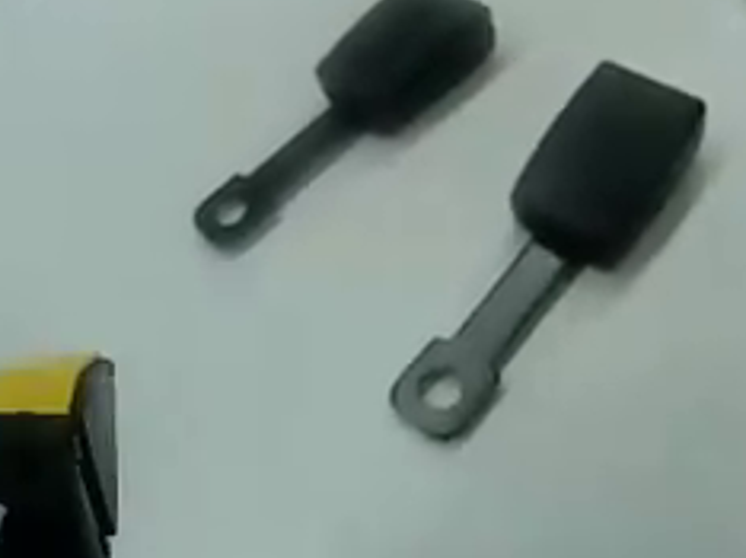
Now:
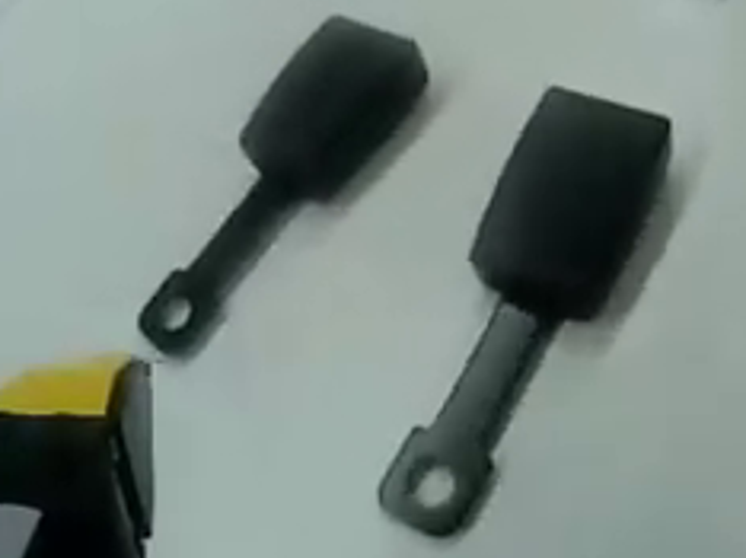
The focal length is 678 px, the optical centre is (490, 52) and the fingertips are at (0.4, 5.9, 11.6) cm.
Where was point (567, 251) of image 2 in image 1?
[597, 204]
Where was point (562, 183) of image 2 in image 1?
[602, 144]
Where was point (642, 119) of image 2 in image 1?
[681, 99]
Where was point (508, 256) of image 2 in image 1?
[543, 201]
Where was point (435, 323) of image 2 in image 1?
[466, 251]
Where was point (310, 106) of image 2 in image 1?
[387, 49]
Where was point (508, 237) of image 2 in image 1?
[546, 184]
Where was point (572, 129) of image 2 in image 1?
[617, 99]
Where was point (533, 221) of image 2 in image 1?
[571, 174]
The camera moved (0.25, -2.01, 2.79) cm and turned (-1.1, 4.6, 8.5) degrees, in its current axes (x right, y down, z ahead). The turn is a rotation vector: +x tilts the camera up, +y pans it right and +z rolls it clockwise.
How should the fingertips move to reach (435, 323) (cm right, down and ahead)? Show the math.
In image 1: (466, 251)
Lens distortion: too large to triangulate
Depth by eye ≈ 21.0 cm
Right of the camera ≈ -1.8 cm
Down from the camera ≈ 8.9 cm
Offset = (right, down, depth) − fingertips = (-1.8, 8.9, 21.0) − (0.4, 5.9, 11.6) = (-2.2, 3.0, 9.4) cm
Is that point where the fingertips would close? no
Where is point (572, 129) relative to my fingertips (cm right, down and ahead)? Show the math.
In image 1: (617, 99)
Lens distortion: small
Without the rotation = (617, 99) rotated by (1.1, -4.6, -8.5) degrees = (566, 70)
Shift in y = 70 − 129 = -59 px
Pixels from centre = 70 − 52 = 18 px
Depth = (focal length × move down − pixels from centre × move ahead) ÷ shift = (678 × (-2.01) − 18 × 2.79) ÷ (-59) = (-1362.78 − 50.22) ÷ (-59) = -1413 ÷ (-59) = 23.9 cm
Right of the camera = (x − centre x) × depth ÷ focal length = (572 − 490) × 23.9 ÷ 678 = 2.9 cm
Down from the camera = (y − centre y) × depth ÷ focal length = (129 − 52) × 23.9 ÷ 678 = 2.7 cm
Offset = (right, down, depth) − fingertips = (2.9, 2.7, 23.9) − (0.4, 5.9, 11.6) = (2.5, -3.2, 12.3) cm
Is that point where the fingertips would close? no
